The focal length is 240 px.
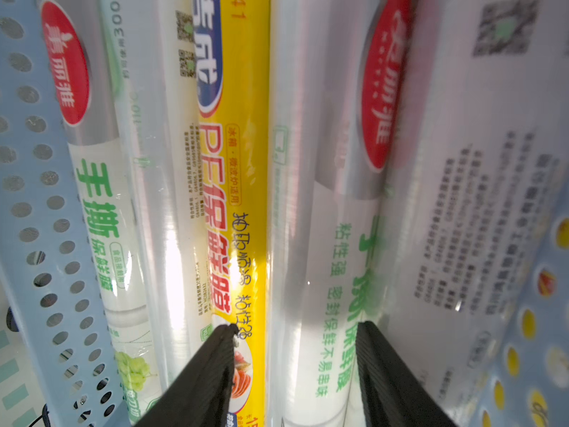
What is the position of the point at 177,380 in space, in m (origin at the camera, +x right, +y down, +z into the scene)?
(-0.031, 0.046, 0.073)

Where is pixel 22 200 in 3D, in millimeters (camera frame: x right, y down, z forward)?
(-153, -7, 145)

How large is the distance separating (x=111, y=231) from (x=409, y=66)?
173 millimetres

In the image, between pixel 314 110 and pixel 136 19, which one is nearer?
pixel 314 110

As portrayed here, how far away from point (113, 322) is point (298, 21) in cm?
20.6

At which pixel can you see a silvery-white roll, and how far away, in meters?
[307, 221], 0.086 meters

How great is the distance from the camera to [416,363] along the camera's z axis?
0.080 m

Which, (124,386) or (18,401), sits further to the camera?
(18,401)

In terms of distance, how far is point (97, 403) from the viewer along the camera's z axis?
0.207 meters

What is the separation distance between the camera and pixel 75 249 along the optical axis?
0.172 meters

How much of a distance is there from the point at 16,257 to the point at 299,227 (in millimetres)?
177

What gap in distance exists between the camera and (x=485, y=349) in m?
0.076

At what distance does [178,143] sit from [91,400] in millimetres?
220

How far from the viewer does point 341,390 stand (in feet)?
0.358

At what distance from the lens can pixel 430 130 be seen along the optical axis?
2.53 inches

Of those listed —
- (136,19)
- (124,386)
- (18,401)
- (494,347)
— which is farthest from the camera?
(18,401)

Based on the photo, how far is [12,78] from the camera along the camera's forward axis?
0.131 meters

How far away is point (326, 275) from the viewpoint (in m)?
0.089
